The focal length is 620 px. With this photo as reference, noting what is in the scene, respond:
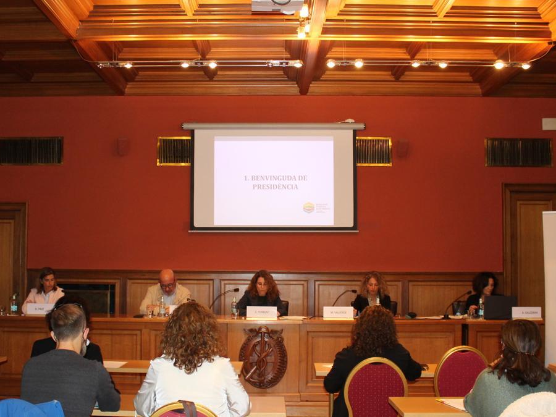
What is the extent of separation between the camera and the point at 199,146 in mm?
7733

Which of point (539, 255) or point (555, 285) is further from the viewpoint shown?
point (539, 255)

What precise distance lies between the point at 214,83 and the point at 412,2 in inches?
115

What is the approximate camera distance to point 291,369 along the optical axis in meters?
5.79

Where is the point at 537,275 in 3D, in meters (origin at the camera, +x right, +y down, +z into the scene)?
(3.33, 0.86, 7.92)

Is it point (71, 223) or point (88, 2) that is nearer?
point (88, 2)

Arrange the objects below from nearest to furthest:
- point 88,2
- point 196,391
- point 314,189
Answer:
point 196,391, point 88,2, point 314,189

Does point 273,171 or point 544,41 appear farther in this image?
point 273,171

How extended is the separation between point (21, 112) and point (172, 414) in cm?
654

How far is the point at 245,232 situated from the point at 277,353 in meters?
2.28

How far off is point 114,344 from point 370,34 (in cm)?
391

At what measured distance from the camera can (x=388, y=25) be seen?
19.4 ft

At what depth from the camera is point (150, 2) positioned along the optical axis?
581cm

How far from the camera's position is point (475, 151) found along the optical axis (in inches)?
312

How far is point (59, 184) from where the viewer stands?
7874 mm

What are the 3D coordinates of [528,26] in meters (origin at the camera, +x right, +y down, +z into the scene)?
(2.43, -1.77, 6.01)

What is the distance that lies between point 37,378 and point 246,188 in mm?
5038

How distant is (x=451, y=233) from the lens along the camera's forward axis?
25.7ft

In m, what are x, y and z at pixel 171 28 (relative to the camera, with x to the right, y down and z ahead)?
(-1.02, -1.72, 5.87)

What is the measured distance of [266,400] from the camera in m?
3.52

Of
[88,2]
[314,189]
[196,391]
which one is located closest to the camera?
[196,391]

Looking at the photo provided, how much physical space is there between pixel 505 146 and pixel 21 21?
5863 millimetres

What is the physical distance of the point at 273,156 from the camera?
7.72 metres
